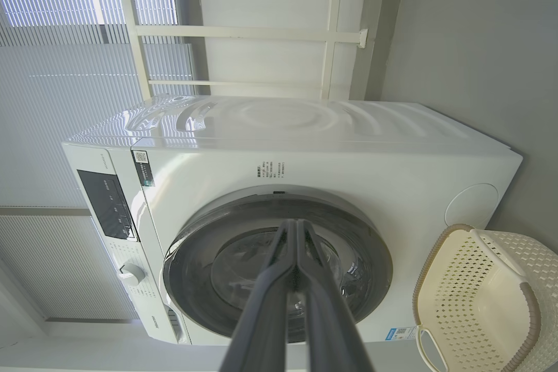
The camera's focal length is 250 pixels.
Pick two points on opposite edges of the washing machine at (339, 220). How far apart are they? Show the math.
Actual span ≈ 75.1 cm
Opposite edges: (94, 220), (488, 220)
Span in the image = 488 - 94 = 394 px
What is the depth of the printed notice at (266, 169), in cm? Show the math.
Actual span ≈ 4.7 cm
Opposite edges: (256, 169), (284, 169)
Span in the image = 284 - 256 = 28 px
Depth = focal length * actual span / span in the image = 250 * 4.7 / 28 = 42.0 cm
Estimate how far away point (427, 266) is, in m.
0.505
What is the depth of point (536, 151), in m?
0.417
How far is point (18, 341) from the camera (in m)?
1.704
